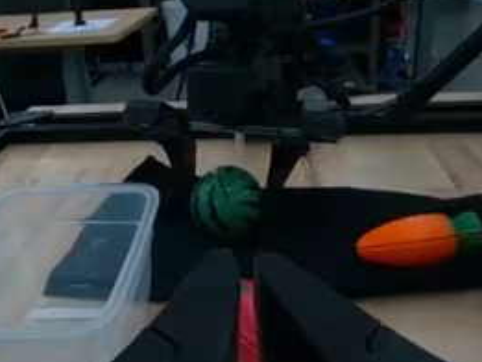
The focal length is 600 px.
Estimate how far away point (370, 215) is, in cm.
52.1
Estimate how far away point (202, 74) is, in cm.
44.8
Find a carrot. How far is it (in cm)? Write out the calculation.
Position in the image: (416, 241)
Endpoints: (416, 215), (423, 264)
Span in pixels = sqrt((423 - 416)^2 + (264 - 215)^2) = 49 px
Physical span ≈ 3.8 cm
Distance = focal length * physical span / span in pixels = 600 * 3.8 / 49 = 46.5 cm
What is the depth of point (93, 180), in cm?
68.3
